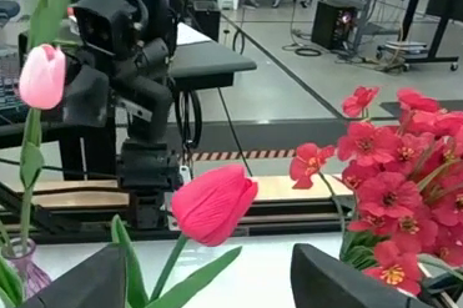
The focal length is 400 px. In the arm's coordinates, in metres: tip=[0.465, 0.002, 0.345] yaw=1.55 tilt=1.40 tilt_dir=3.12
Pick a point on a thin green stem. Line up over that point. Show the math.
Thin green stem: at (155, 297)
Where the gripper would land: below the picture
Gap right in the picture ≈ -0.019 m
Gap up in the picture ≈ 0.083 m
Picture right, in the arm's axes = (cos(yaw), sin(yaw)) = (cos(1.55), sin(1.55)) = (0.021, 1.000)
Picture up, in the arm's axes = (-sin(yaw), cos(yaw)) = (-1.000, 0.021)
Move = gap right × picture right + gap up × picture up = -0.019 × (0.021, 1.000) + 0.083 × (-1.000, 0.021) = (-0.083, -0.017) m
New position = tip + move = (0.465, 0.002) + (-0.083, -0.017) = (0.382, -0.015) m
Distance to move = √((-0.083)² + (-0.017)²) = 0.085 m
Already lined up (within 0.02 m)? 0.085 ≥ 0.02, so no
